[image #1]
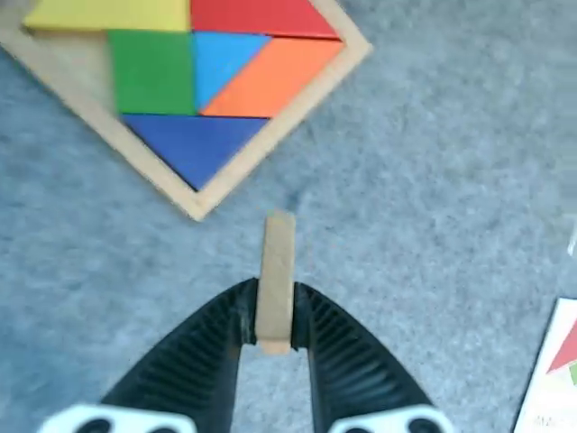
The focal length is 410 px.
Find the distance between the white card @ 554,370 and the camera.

254 millimetres.

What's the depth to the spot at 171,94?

186 millimetres.

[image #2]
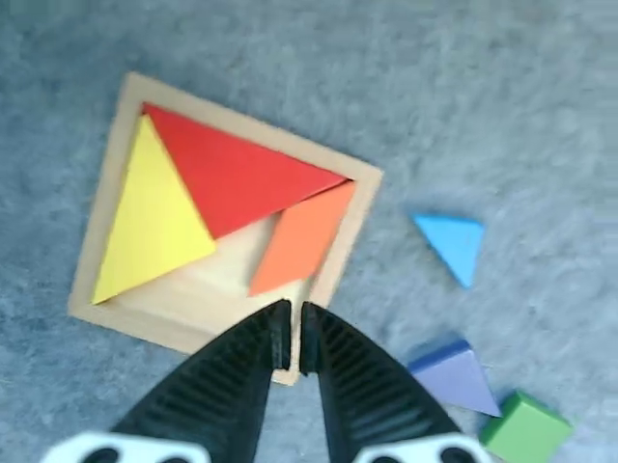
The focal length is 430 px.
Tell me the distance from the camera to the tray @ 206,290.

224 millimetres.

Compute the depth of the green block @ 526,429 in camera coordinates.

233 millimetres.

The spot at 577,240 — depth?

215 millimetres.

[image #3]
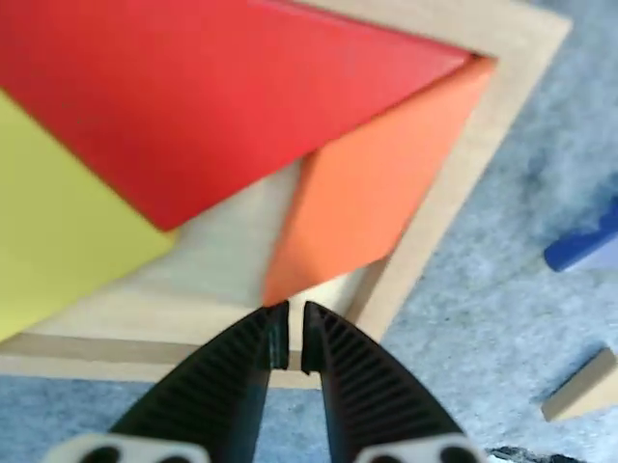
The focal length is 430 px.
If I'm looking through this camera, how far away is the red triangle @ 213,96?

76 millimetres.

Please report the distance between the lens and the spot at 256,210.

104 millimetres.

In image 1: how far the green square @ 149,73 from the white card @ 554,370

287 millimetres.

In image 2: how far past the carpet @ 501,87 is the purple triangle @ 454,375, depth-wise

30 millimetres.

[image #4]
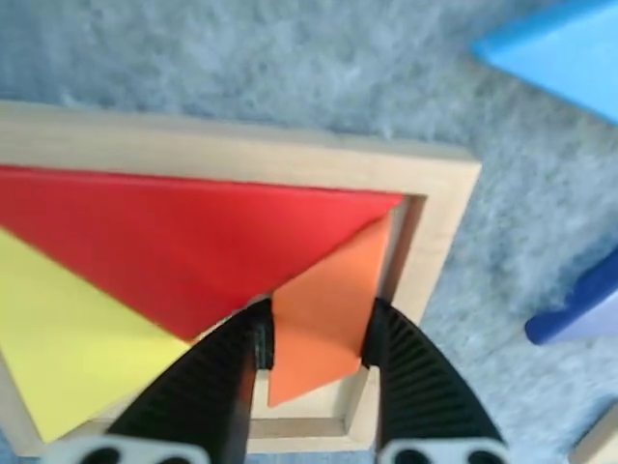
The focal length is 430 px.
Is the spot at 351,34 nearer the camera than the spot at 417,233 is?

Yes.

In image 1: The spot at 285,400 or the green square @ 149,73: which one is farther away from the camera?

The spot at 285,400.

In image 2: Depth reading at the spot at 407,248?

217 millimetres.

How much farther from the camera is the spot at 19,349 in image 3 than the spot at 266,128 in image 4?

33 millimetres.

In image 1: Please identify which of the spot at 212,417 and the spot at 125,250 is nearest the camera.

The spot at 212,417.

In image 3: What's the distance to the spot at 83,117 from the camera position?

76 millimetres.

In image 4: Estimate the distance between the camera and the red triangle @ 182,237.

95 millimetres.

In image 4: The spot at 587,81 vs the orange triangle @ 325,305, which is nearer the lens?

The spot at 587,81.

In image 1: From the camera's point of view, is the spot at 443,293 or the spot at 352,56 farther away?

The spot at 443,293.

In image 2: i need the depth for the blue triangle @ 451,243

207 millimetres.

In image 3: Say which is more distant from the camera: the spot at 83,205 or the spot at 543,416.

The spot at 543,416.

